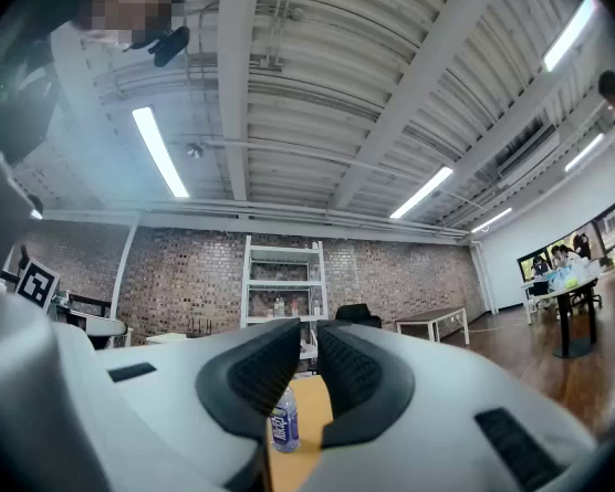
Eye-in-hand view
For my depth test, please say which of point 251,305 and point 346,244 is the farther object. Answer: Point 346,244
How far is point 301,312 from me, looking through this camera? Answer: About 2.39 m
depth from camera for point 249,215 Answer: About 2.54 m
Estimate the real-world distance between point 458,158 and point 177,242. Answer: About 4.68 m
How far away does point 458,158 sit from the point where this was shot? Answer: About 1.89 m
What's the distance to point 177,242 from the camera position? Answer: About 2.30 m
